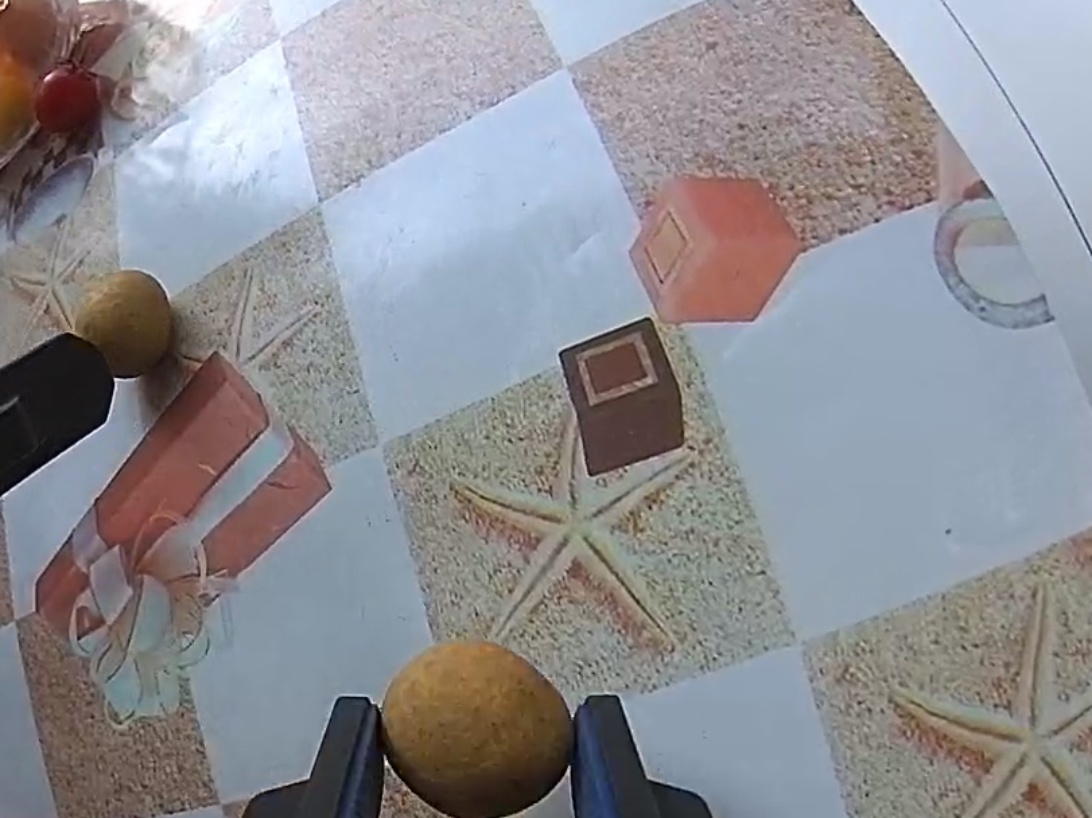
In normalised coordinates running from -1 at the right edge to +1 at the left edge, is the red cherry tomato near column 70, row 98's horizontal coordinate positive or negative? -> positive
Which vertical edge of the frame is the closest one to the red cherry tomato near column 70, row 98, left or right? -> left
